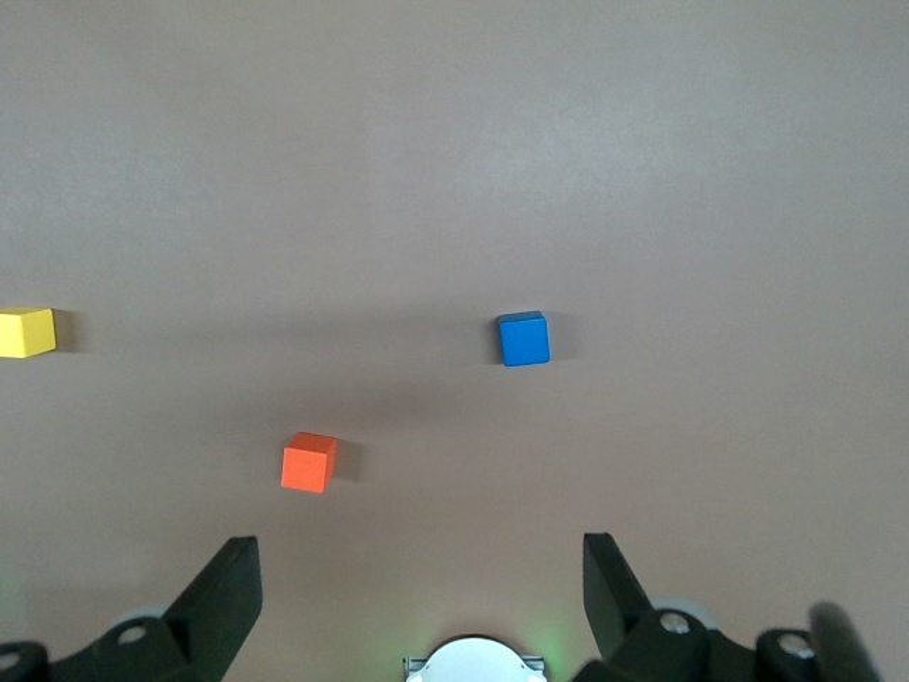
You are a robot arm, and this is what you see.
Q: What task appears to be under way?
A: Picking up or sorting blocks
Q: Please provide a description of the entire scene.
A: Three small blocks, one yellow, one orange and one blue, rest apart from one another on a plain greyish surface. The dark fingers of a gripper extend into view from the lower corners, and a rounded white object is partly visible between them at the bottom edge.
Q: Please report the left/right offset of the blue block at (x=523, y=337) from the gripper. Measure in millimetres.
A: right: 84 mm
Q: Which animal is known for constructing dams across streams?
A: The beaver
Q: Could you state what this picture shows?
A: The picture shows a few small coloured blocks scattered on a plain surface, viewed from above an open gripper.
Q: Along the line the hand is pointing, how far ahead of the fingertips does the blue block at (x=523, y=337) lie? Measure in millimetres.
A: 425 mm
